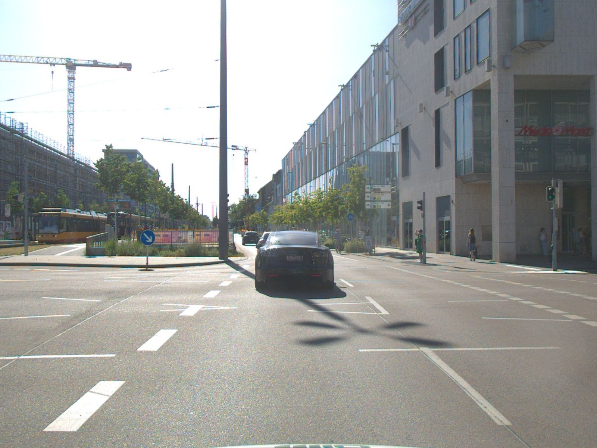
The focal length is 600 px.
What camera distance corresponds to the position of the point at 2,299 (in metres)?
12.6

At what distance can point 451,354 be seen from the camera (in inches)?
287

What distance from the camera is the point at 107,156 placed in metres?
35.7

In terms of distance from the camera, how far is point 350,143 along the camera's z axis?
222 ft

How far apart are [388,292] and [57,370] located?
365 inches

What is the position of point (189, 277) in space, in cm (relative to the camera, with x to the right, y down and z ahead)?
(-343, 162, 1885)

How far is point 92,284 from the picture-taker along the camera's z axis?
1622 centimetres

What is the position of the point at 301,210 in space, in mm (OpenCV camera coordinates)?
(405, -1658, 76462)

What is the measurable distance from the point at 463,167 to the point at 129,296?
26283 mm

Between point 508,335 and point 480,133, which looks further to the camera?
point 480,133

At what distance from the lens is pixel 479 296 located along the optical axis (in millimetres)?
13549

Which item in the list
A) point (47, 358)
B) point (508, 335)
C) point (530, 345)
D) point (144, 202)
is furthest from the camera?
point (144, 202)

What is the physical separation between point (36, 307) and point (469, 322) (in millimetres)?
7906

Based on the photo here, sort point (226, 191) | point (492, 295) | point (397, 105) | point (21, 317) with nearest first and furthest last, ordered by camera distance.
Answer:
point (21, 317), point (492, 295), point (226, 191), point (397, 105)

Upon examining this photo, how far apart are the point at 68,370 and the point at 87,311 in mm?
4763

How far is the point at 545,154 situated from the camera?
113ft

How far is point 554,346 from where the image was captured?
25.8ft

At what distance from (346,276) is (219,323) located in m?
11.1

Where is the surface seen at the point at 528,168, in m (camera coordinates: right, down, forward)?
(13.06, -3.03, 34.38)

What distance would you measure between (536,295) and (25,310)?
1064 centimetres

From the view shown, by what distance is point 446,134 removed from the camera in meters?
38.0

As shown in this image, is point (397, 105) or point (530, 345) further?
point (397, 105)

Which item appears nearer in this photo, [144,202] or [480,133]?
[480,133]
